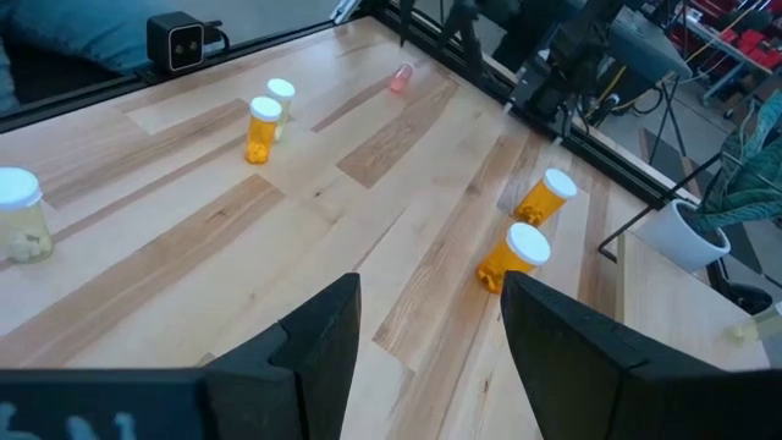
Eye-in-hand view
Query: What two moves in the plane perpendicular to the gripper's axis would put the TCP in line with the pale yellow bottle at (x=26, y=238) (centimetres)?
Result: To center the pale yellow bottle at (x=26, y=238) on the tool axis, the gripper moves 23.4 centimetres to the left and 3.7 centimetres down.
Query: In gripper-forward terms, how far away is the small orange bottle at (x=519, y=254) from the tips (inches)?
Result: Only counting the approach direction, the small orange bottle at (x=519, y=254) is forward of the fingertip plane by 9.1 inches.
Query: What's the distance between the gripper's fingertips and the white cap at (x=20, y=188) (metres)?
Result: The distance from the fingertips to the white cap at (x=20, y=188) is 0.245 metres.
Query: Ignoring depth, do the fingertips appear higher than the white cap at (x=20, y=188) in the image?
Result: No.
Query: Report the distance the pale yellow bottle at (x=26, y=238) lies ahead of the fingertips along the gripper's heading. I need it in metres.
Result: In the gripper's forward direction, the gap from the tips to the pale yellow bottle at (x=26, y=238) measures 0.121 metres.
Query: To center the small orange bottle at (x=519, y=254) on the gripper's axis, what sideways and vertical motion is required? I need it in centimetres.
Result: In the tool frame, pointing the fingers straight at the small orange bottle at (x=519, y=254) calls for a shift of 10.0 centimetres to the right and 9.8 centimetres down.
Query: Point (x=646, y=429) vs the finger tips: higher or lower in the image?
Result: Point (x=646, y=429) is lower in the image.
